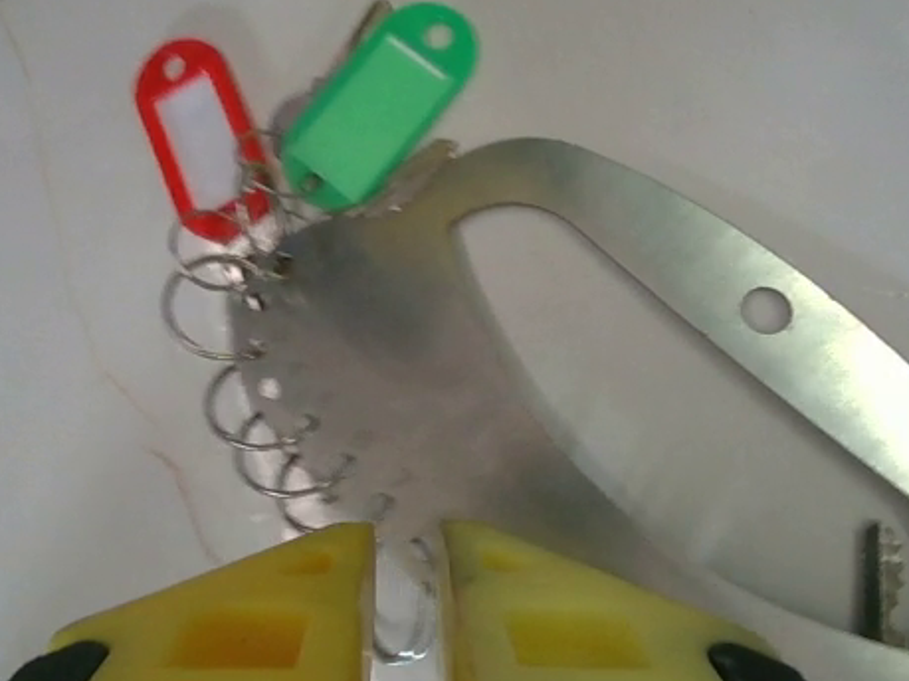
Question: in this photo, which way does the green key tag @ (x=403, y=76) have to slide to end up at the red plastic tag @ (x=191, y=105): right or left?
A: left B: right
Answer: A

Question: In which vertical direction within the image would the gripper move away from the green key tag @ (x=403, y=76)?
A: up B: down
Answer: B

Question: Down or up in the image: which way moves the gripper away from the red plastic tag @ (x=191, y=105)?
A: up B: down
Answer: B

